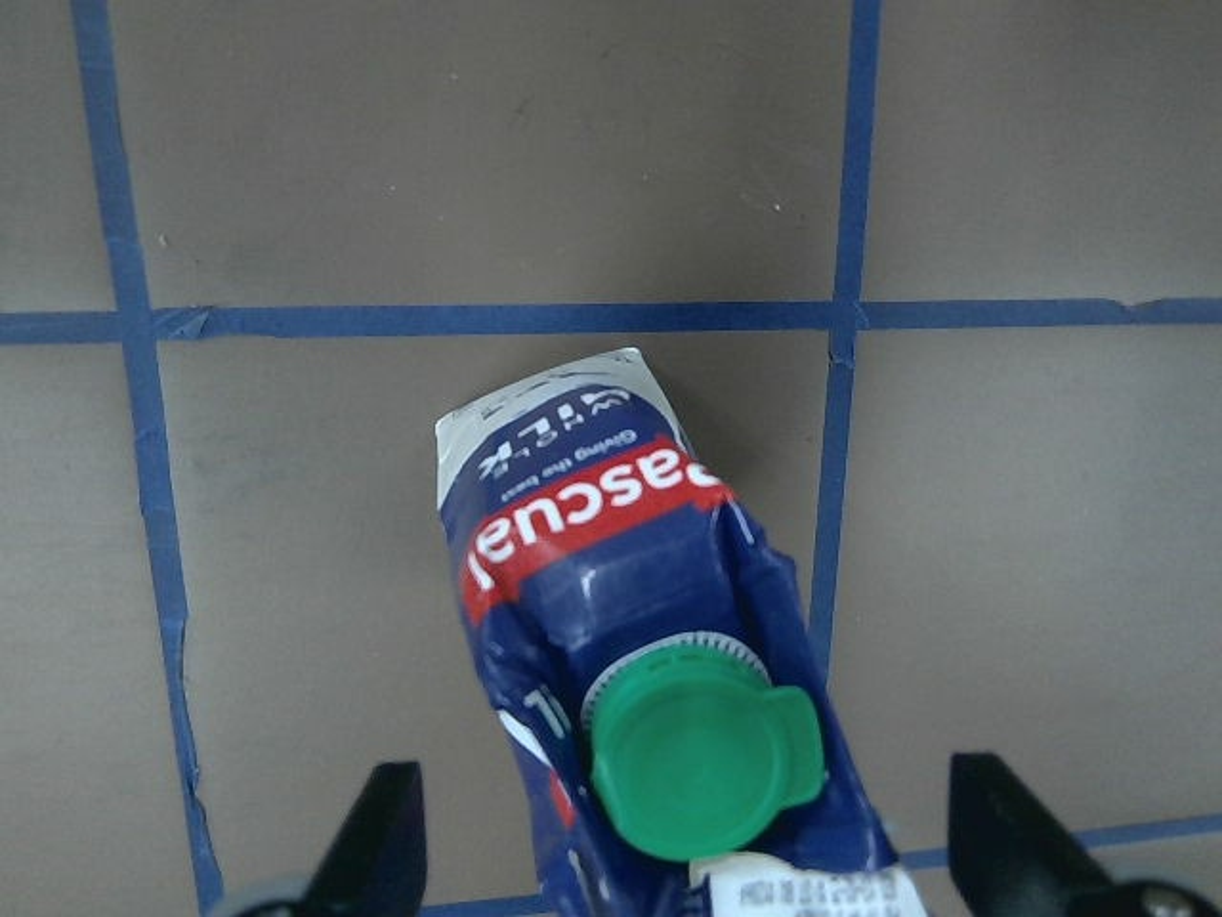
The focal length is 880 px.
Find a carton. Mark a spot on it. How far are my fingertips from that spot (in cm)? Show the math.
Where the fingertips would meet: at (681, 785), depth ≈ 16.0 cm
Carton: at (611, 556), depth ≈ 14.1 cm
Ahead = object depth − fingertip depth = 14.1 − 16.0 = -1.9 cm
Right of the fingertips ≈ -1.2 cm
Down from the fingertips ≈ -4.3 cm
Distance = √(ahead² + right² + down²) = √((-1.9)² + (-1.2)² + (-4.3)²) = 4.9 cm
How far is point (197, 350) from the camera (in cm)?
28.4
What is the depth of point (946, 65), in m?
0.30
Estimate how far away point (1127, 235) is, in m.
0.32
